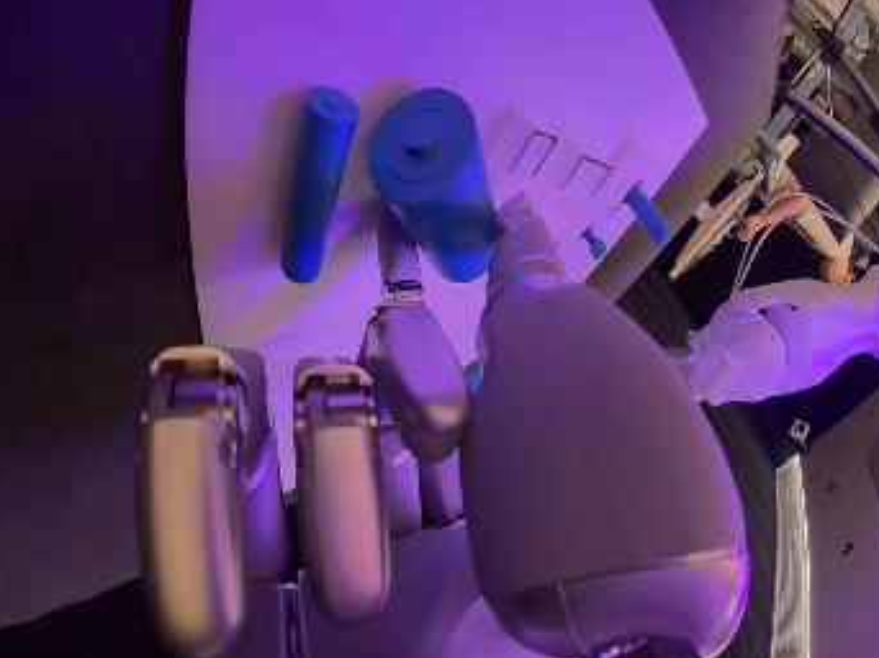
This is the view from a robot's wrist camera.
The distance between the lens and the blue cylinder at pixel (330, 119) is 3 inches.
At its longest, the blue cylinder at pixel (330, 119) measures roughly 2 inches.
